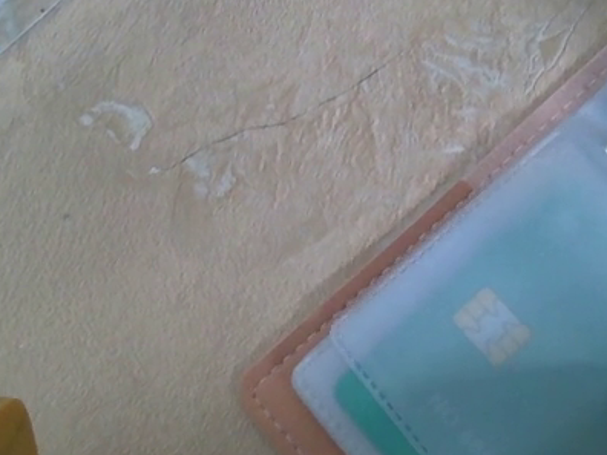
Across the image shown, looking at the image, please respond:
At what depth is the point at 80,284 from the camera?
0.12 meters

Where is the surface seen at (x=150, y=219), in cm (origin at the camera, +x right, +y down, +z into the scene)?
(-3.1, -0.2, 12.1)

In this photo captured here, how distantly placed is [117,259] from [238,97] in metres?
0.04

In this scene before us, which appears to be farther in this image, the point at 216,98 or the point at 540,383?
the point at 216,98

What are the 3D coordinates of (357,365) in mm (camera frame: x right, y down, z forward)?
(9, 23, 103)

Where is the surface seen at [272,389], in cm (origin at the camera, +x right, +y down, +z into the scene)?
(-0.6, 3.0, 11.4)

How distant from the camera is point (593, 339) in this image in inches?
3.91

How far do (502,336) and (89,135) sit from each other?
0.294 feet

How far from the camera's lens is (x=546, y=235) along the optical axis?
103 mm

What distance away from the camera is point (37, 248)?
124 millimetres

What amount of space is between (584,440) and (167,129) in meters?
0.10

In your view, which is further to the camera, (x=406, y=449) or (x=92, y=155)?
(x=92, y=155)

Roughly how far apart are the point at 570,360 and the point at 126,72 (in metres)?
0.10

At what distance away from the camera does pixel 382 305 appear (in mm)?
106

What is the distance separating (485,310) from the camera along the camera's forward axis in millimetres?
103

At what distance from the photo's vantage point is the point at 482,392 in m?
0.10

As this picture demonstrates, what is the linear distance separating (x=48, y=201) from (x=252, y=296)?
0.156 feet

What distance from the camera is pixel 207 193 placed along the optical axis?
119 mm

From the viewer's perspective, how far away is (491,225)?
106mm
